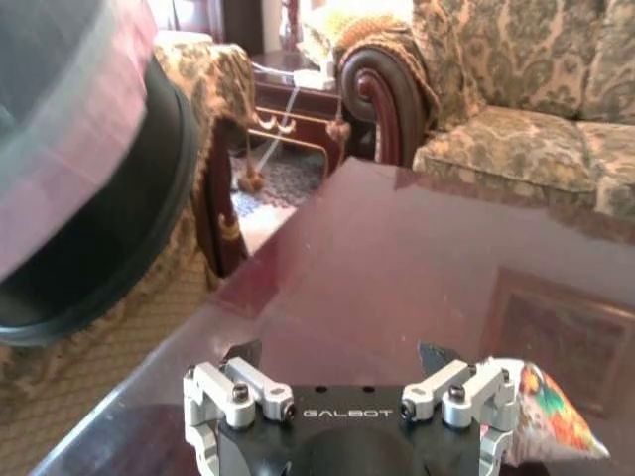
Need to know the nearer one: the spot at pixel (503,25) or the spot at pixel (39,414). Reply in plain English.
The spot at pixel (39,414) is closest.
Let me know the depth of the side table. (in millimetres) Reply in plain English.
About 1373 millimetres.
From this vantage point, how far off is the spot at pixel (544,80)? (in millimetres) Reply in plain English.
It's about 1334 millimetres away.
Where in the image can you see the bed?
This photo doesn't show any bed.
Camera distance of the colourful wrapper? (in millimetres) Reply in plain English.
262 millimetres, roughly.
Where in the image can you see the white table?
This image doesn't seem to have a white table in it.
